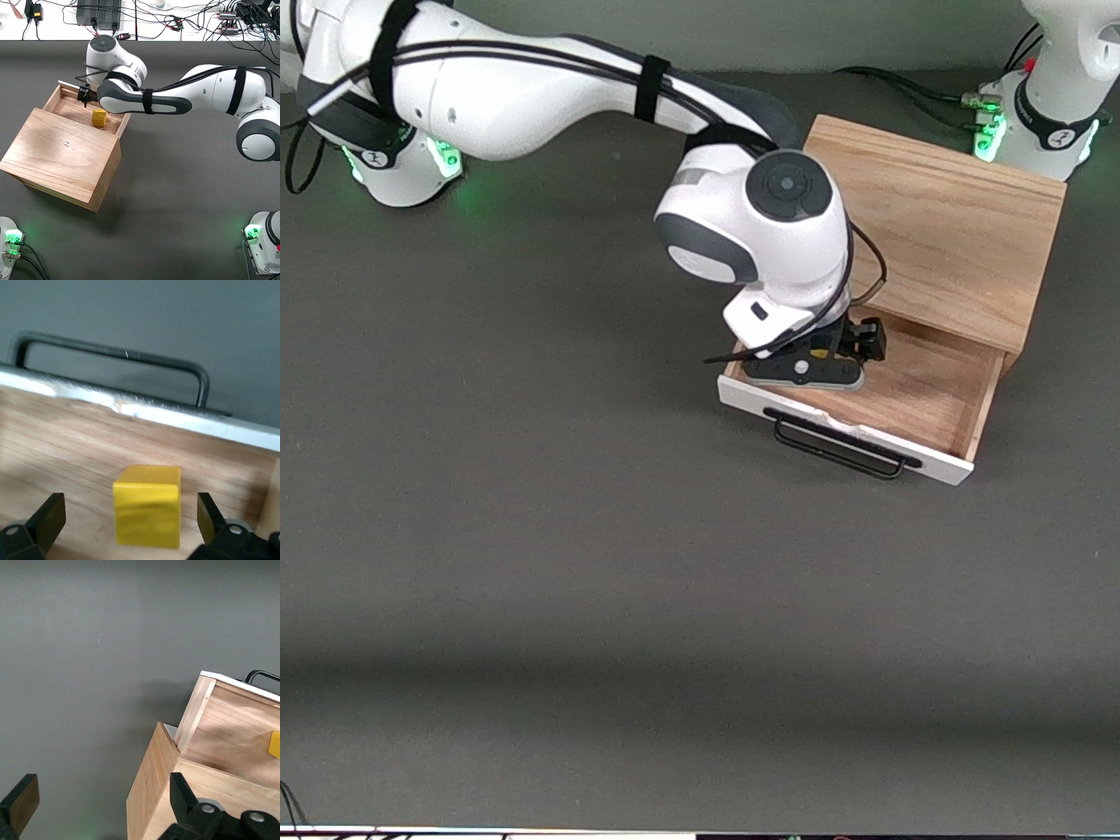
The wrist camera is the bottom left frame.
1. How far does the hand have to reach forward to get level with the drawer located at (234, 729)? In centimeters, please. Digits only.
29.2
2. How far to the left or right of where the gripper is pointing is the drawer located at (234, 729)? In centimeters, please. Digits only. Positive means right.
+24.4
